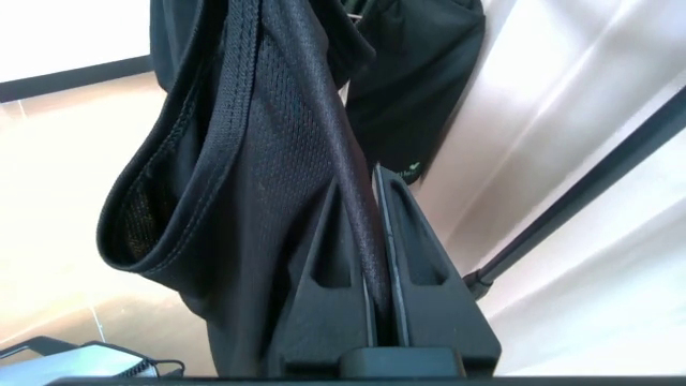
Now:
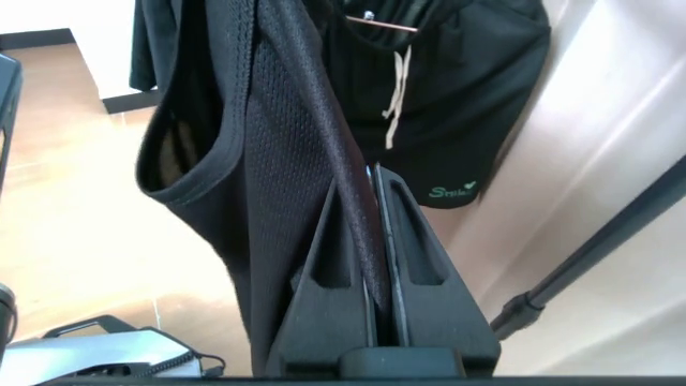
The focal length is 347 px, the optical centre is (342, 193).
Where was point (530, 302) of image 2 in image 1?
[480, 280]
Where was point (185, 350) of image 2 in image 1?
[139, 359]
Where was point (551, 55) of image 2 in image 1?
[485, 41]
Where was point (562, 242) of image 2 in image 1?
[498, 212]
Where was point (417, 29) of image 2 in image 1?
[361, 16]
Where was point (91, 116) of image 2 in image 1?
out of view
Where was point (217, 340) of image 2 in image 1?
[168, 342]
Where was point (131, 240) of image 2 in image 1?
[54, 248]
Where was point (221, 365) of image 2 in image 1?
[180, 367]
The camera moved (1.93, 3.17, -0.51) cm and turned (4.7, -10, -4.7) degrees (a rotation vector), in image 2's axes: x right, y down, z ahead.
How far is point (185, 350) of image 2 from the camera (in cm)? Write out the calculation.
Same point in image 1: (139, 359)
Lens distortion: small
With the camera's turn undone = (139, 359) rotated by (-4.7, 10, 4.7) degrees = (194, 365)
Disparity in y = 365 - 350 = 15 px
Pixels from centre = 365 - 193 = 172 px
Depth = (focal length × move down - pixels from centre × move ahead) / disparity = (347 × 3.17 - 172 × (-0.51)) / 15 = (1099.99 - (-87.72)) / 15 = 1187.71 / 15 = 79.2 cm
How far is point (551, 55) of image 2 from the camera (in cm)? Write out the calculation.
Same point in image 1: (485, 41)
Lens distortion: small
With the camera's turn undone = (485, 41) rotated by (-4.7, 10, 4.7) degrees = (568, 77)
Disparity in y = 77 - 55 = 22 px
Pixels from centre = 77 - 193 = -116 px
Depth = (focal length × move down - pixels from centre × move ahead) / disparity = (347 × 3.17 - (-116) × (-0.51)) / 22 = (1099.99 - 59.16) / 22 = 1040.83 / 22 = 47.3 cm
